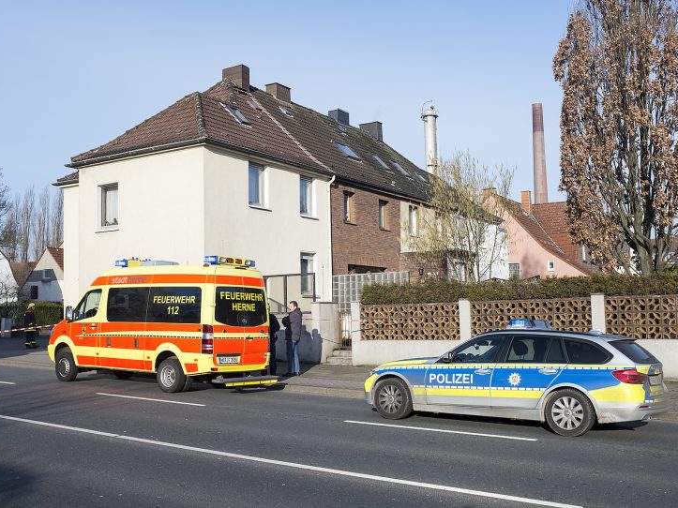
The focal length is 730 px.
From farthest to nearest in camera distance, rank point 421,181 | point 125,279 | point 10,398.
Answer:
point 421,181 > point 125,279 > point 10,398

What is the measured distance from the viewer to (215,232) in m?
22.4

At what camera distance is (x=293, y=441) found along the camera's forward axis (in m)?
9.23

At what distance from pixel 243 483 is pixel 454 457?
2.58 metres

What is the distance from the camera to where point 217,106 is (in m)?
26.1

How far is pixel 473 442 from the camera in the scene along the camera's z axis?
367 inches

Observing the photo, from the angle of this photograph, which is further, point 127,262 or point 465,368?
point 127,262

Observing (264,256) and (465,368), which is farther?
(264,256)

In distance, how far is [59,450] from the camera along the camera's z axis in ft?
28.1

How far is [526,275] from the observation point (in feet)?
154

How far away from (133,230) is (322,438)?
16.2m

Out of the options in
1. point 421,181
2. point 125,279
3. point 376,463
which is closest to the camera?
point 376,463

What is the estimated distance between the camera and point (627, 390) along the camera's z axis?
960 centimetres

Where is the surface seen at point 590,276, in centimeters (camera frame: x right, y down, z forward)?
(566, 52, 1655)

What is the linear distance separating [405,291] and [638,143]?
7.32 meters

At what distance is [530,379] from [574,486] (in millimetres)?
3301

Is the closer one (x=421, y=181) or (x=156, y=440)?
(x=156, y=440)

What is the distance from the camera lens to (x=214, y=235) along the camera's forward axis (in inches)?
881

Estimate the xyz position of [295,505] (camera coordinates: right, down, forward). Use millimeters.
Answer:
(-367, 2141, 6201)

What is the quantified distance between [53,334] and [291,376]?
5692 mm

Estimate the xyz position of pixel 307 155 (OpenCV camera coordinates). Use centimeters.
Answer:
(-121, -374, 2756)

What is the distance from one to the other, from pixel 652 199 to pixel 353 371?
30.1ft

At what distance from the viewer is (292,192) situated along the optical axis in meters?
25.8
